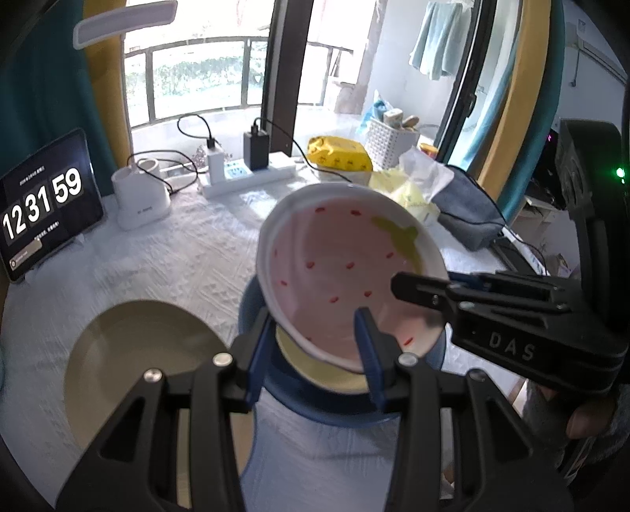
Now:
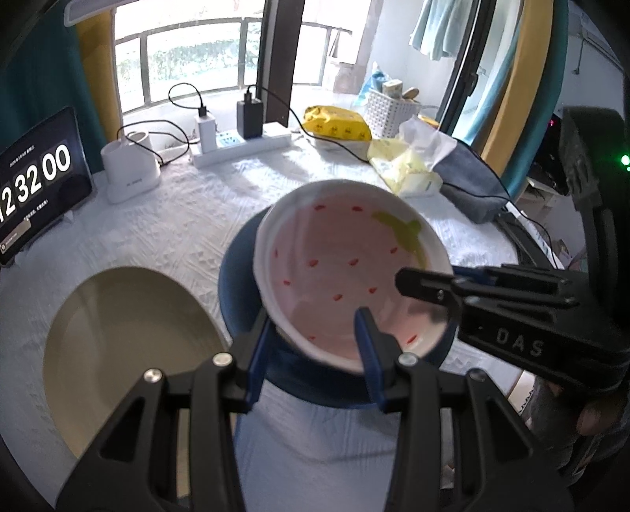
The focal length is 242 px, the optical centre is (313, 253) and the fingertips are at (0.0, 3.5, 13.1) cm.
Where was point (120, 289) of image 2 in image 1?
[140, 320]
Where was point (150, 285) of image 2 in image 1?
[167, 317]
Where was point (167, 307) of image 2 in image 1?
[186, 338]
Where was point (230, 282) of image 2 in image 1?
[241, 312]
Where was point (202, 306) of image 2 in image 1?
[218, 335]
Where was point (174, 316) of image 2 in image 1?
[191, 345]
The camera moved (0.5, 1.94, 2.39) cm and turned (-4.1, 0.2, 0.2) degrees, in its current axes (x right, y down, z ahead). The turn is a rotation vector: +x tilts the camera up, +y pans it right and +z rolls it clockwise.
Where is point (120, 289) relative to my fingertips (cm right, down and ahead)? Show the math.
In image 1: (140, 320)
Lens distortion: too large to triangulate
Depth ≈ 16.5 cm
Right of the camera ≈ -17.4 cm
Down from the camera ≈ 3.2 cm
From the fingertips = (right, down, depth) − fingertips = (-17.4, 3.2, 16.5) − (0.0, 3.5, 13.1) = (-17.4, -0.3, 3.4) cm
Between the fingers? no
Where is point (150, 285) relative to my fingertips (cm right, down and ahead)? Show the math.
In image 1: (167, 317)
Lens distortion: too large to triangulate
Depth ≈ 17.0 cm
Right of the camera ≈ -13.8 cm
Down from the camera ≈ 2.7 cm
From the fingertips = (right, down, depth) − fingertips = (-13.8, 2.7, 17.0) − (0.0, 3.5, 13.1) = (-13.8, -0.8, 3.9) cm
Between the fingers? no
